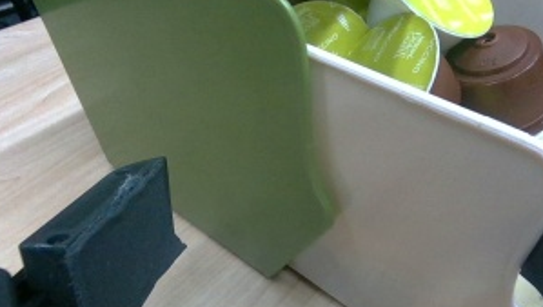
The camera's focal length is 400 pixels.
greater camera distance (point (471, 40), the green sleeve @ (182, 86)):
point (471, 40)
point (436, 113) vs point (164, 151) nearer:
point (436, 113)
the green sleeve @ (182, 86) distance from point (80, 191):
4.9 inches
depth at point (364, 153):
3.5 inches
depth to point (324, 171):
4.5 inches
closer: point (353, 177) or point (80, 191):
point (353, 177)
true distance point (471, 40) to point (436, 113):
4.1 inches
